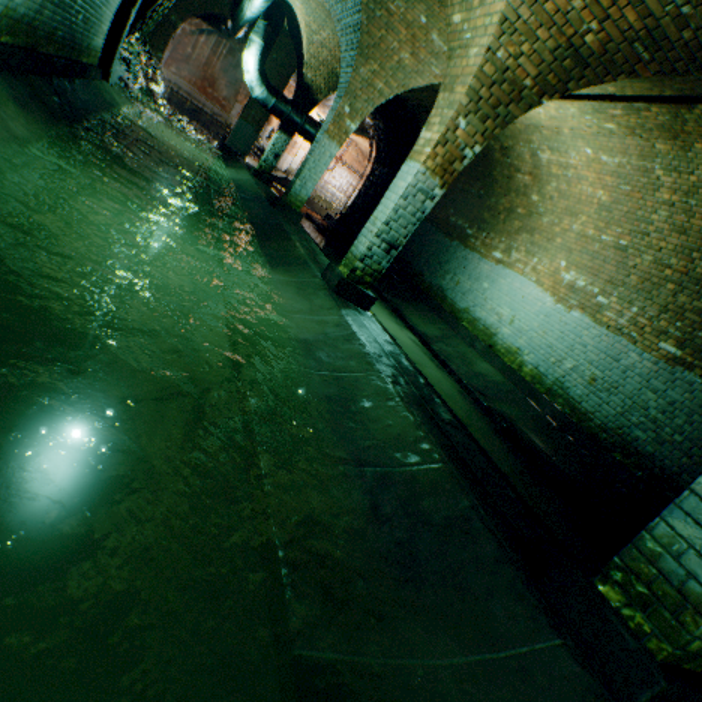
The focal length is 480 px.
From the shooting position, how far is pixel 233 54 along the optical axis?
97.9 feet

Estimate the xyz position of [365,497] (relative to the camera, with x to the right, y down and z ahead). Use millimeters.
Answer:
(80, 877, 2863)

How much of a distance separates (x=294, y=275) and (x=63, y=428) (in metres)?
4.67

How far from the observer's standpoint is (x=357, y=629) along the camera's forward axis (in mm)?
1994

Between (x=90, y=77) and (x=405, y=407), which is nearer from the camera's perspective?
(x=405, y=407)

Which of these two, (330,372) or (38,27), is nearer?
(330,372)

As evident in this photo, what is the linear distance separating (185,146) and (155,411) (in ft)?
48.4

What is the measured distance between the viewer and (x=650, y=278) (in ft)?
27.6

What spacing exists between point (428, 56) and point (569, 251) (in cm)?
469

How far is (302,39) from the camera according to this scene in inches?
525

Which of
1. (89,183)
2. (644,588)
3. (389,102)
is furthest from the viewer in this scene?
(389,102)

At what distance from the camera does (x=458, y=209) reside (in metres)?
14.1

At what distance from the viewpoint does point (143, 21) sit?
1141cm

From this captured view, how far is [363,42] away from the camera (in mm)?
9157

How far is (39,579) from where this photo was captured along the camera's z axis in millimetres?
1497

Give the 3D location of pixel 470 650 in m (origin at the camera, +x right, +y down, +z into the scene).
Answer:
(0.53, 1.34, 2.14)

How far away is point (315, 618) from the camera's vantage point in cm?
192

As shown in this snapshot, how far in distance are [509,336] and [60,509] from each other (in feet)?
32.6

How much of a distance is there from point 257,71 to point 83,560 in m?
14.3

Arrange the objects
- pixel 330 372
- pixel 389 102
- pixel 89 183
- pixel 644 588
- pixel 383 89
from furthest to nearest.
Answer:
pixel 389 102 → pixel 383 89 → pixel 89 183 → pixel 330 372 → pixel 644 588

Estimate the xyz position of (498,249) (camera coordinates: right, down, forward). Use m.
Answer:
(3.59, -2.47, 12.02)

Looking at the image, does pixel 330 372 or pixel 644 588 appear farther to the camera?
pixel 330 372

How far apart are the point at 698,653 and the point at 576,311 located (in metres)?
8.03
